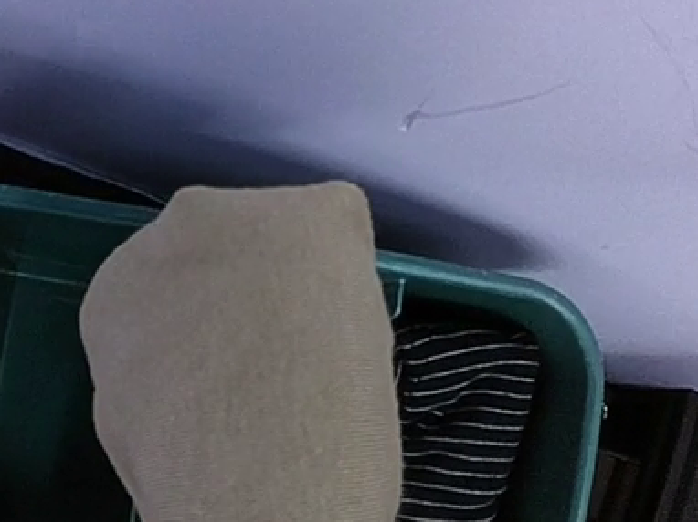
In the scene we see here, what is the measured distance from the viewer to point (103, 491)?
19.7 cm

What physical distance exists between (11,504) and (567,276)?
0.21 m

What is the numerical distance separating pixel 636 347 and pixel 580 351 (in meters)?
0.09

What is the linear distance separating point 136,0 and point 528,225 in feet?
0.39

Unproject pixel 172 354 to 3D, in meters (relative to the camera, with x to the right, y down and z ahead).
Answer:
(-0.022, 0.012, 0.076)

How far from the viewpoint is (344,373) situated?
75 mm

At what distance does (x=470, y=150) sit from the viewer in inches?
5.78

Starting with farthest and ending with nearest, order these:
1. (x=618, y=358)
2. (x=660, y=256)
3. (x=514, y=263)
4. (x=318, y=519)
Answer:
(x=618, y=358)
(x=514, y=263)
(x=660, y=256)
(x=318, y=519)

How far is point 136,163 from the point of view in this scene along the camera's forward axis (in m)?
0.22

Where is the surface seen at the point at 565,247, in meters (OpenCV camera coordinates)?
(0.064, -0.004, 0.179)

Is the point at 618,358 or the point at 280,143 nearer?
the point at 280,143

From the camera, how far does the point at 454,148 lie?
5.86 inches

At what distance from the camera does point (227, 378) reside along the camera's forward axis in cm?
7.3

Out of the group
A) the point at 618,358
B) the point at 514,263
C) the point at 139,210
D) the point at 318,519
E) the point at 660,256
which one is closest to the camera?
the point at 318,519

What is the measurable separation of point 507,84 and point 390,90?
2.7 cm

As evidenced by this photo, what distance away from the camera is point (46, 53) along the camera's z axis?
0.524ft

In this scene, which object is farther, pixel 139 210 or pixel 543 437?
pixel 543 437

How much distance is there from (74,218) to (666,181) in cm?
13.6

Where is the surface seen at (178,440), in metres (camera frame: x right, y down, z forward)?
(-0.020, 0.022, 0.071)

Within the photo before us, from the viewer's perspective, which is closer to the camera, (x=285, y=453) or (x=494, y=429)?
(x=285, y=453)

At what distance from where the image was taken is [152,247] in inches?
3.33

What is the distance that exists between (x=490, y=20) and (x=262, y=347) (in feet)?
0.23

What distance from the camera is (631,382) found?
296 millimetres
